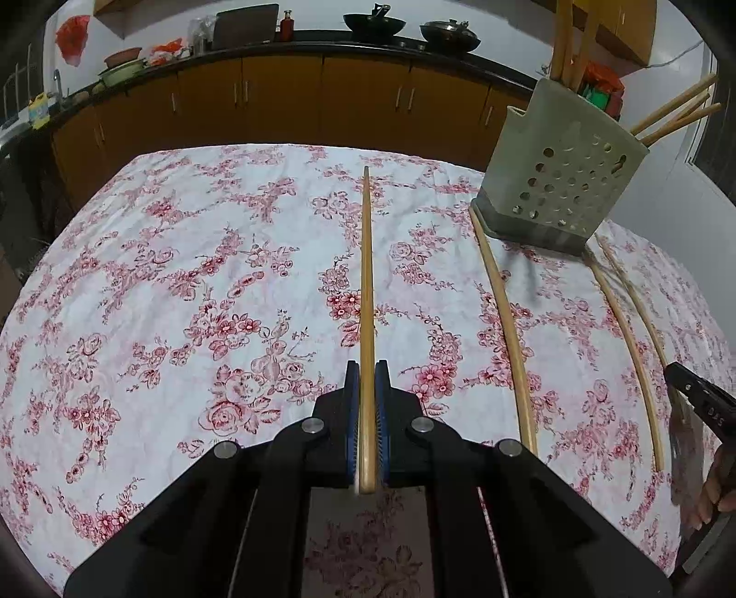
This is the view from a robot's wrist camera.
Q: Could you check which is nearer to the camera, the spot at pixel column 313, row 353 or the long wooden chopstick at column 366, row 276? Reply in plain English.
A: Of the spot at pixel column 313, row 353 and the long wooden chopstick at column 366, row 276, the one in front from the camera's view is the spot at pixel column 313, row 353.
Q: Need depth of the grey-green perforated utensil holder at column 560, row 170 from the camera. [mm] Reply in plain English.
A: The grey-green perforated utensil holder at column 560, row 170 has a depth from the camera of 165 mm.
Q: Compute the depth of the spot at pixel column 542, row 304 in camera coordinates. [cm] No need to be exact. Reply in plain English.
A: From where the picture was taken, the spot at pixel column 542, row 304 is about 18 cm away.
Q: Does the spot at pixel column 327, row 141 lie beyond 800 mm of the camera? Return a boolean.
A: True
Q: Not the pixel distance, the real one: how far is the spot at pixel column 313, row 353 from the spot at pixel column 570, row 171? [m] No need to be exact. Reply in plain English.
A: Between the spot at pixel column 313, row 353 and the spot at pixel column 570, row 171, the distance is 0.23 m.
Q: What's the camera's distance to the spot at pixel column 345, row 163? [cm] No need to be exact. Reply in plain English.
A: The spot at pixel column 345, row 163 has a depth from the camera of 27 cm.
